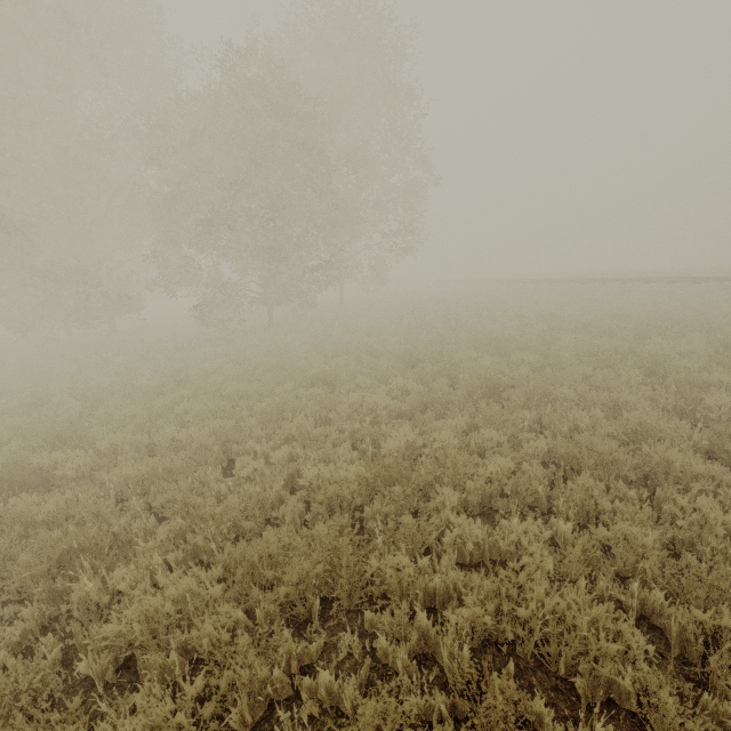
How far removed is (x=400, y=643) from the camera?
3.15 m

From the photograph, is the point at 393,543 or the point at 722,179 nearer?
the point at 393,543

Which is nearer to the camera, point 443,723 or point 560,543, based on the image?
point 443,723

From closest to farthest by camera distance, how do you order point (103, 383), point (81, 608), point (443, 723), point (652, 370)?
1. point (443, 723)
2. point (81, 608)
3. point (652, 370)
4. point (103, 383)

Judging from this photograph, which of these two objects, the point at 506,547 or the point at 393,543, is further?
the point at 393,543

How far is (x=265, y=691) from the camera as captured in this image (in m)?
2.76

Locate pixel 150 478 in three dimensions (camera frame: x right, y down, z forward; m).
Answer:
(-3.24, 1.69, 5.50)

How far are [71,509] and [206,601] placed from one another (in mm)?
3493

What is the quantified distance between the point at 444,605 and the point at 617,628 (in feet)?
4.54

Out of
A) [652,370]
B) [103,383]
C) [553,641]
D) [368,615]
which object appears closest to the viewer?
[553,641]

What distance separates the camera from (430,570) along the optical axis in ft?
11.4

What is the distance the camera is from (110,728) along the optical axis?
227cm

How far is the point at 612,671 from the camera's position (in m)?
2.62

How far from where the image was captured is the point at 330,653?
10.5 ft

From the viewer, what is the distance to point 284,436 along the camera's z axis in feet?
22.6

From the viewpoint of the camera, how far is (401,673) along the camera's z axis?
113 inches

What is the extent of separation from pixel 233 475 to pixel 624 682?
5.48 m

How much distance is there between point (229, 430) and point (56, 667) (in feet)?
12.4

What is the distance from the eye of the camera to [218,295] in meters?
17.4

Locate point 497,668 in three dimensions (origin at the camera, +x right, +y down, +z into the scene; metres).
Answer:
(1.07, 2.45, 2.96)

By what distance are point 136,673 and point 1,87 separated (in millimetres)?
25916

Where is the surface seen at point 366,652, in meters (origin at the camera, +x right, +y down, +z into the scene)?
(0.00, 2.49, 3.17)

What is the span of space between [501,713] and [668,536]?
2557mm
